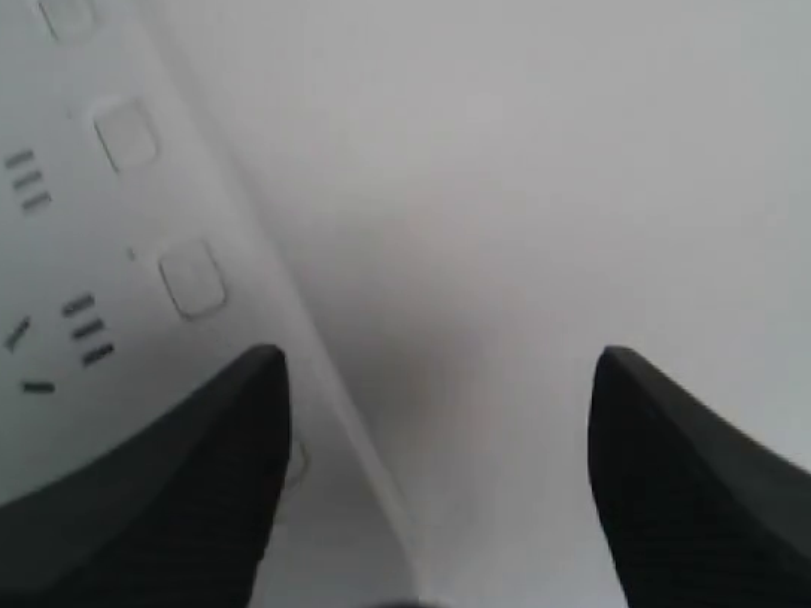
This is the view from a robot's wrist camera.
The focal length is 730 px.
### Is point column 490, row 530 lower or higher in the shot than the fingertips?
Lower.

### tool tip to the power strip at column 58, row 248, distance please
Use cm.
10.2 cm.

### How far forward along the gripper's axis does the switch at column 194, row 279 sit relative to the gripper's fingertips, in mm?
50 mm.

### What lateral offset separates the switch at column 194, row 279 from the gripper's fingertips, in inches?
Left 2.1 in.

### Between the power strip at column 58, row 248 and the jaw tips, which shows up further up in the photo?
The power strip at column 58, row 248.

